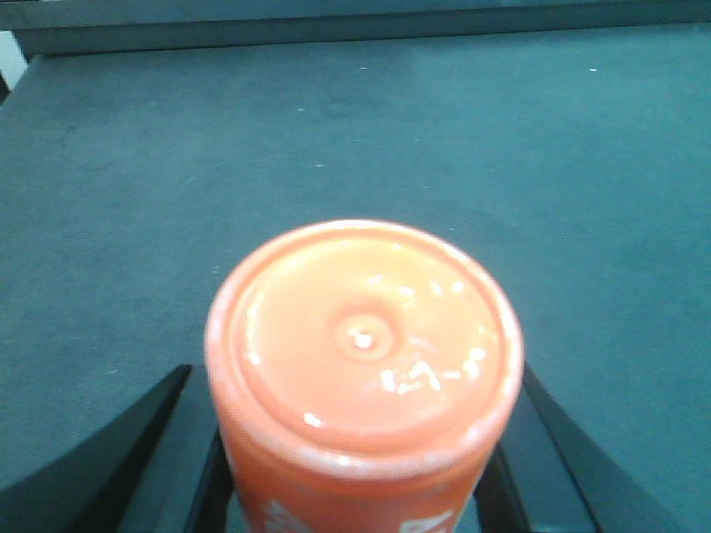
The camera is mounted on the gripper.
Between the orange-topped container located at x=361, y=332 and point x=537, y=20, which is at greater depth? Point x=537, y=20
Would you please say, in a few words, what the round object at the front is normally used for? Holding and storing a product
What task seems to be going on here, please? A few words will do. Picking up or moving an orange container
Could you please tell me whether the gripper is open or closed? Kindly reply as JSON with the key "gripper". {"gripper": "closed"}
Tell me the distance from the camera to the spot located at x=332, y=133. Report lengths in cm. 68.7cm
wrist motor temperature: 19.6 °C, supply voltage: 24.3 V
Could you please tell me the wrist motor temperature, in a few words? 19.6 °C
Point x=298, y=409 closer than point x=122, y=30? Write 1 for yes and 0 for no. 1
